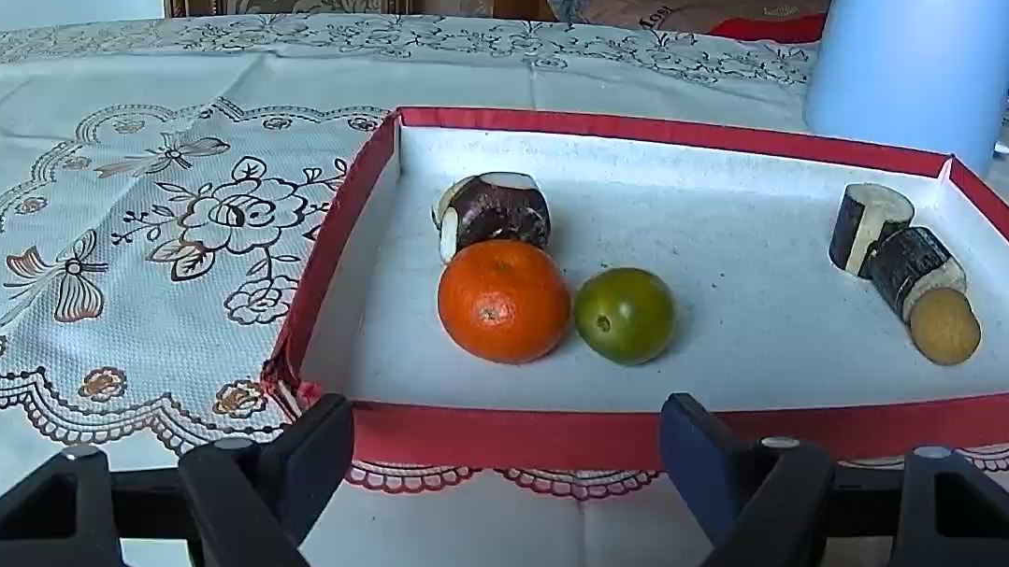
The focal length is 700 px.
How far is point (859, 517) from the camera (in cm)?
8.8
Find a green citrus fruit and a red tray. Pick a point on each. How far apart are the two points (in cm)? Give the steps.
Green citrus fruit: at (623, 316), depth ≈ 22.4 cm
Red tray: at (534, 426), depth ≈ 17.6 cm
Gap across the image ≈ 3.8 cm
Depth gap = 22.4 - 17.6 = 4.8 cm
Straight-line distance = √(gap across the image² + depth gap²) = √(3.8² + 4.8²) = 6.1 cm
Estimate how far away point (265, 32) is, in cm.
57.7
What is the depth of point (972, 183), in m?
0.33
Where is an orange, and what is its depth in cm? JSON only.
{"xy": [505, 303], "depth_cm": 22.0}
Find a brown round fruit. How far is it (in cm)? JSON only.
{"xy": [945, 325], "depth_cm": 23.1}
